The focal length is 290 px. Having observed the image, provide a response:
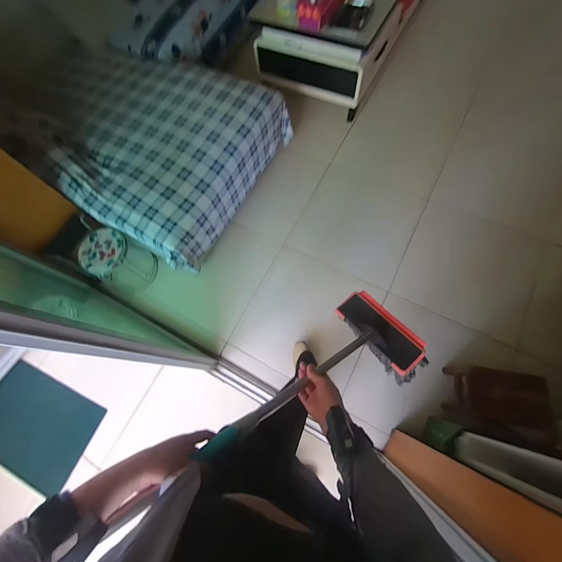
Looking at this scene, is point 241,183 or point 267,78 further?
point 267,78

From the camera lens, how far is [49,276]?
1282mm

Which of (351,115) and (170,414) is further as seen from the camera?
(351,115)

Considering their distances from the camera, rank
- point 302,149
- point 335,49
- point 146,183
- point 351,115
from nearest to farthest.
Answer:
point 146,183
point 335,49
point 351,115
point 302,149

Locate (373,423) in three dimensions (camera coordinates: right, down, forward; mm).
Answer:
(412, 636, 1305)

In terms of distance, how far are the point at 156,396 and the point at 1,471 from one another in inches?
28.40

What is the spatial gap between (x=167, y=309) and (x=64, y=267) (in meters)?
0.531

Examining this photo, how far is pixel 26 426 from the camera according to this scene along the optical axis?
53.91 inches

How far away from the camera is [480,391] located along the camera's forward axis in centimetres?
111.7

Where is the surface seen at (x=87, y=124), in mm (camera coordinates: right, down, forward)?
(-949, -764, 1385)

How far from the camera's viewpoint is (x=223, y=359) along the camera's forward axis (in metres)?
1.415

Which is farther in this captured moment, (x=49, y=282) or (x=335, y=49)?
(x=335, y=49)

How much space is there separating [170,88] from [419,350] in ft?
5.548

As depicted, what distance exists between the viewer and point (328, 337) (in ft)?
4.414

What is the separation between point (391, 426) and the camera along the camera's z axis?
1.306 metres

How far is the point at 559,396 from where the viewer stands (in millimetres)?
1375

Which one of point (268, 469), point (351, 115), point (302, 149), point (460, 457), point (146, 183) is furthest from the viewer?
point (302, 149)

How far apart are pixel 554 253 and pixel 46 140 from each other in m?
2.547

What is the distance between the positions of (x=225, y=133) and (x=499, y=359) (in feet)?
5.309

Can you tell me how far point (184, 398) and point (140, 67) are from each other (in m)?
1.849

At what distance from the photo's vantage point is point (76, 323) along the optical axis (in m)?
1.267

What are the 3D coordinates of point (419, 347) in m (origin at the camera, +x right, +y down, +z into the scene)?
(0.367, 0.176, 0.777)

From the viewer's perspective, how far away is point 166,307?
1642mm
